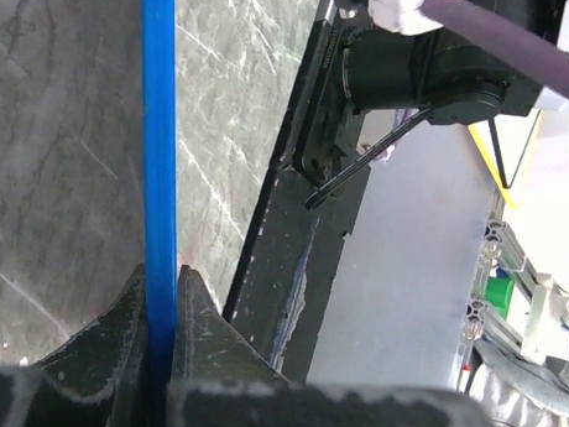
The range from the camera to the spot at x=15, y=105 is 9 in.
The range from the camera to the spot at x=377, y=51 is 16 in.
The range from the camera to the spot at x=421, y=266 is 25 in.
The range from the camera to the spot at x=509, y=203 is 34 in.
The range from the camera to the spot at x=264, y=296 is 16 in.
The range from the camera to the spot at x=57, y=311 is 10 in.
